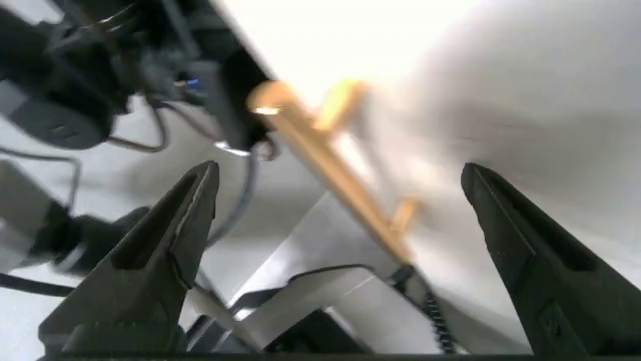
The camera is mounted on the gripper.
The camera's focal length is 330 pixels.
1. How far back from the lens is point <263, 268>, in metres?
0.947 metres
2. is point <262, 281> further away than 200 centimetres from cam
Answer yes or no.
no
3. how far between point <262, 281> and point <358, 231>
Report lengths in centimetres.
31.7 centimetres
